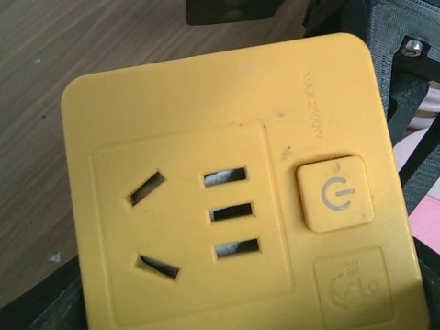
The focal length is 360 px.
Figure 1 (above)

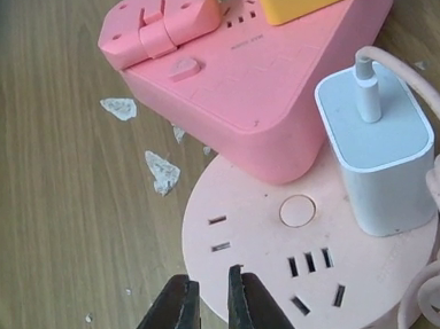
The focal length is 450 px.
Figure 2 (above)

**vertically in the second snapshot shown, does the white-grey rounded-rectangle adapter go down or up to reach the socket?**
down

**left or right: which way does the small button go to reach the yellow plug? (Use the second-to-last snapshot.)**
left

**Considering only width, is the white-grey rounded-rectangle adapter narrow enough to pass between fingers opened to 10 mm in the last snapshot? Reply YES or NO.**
NO

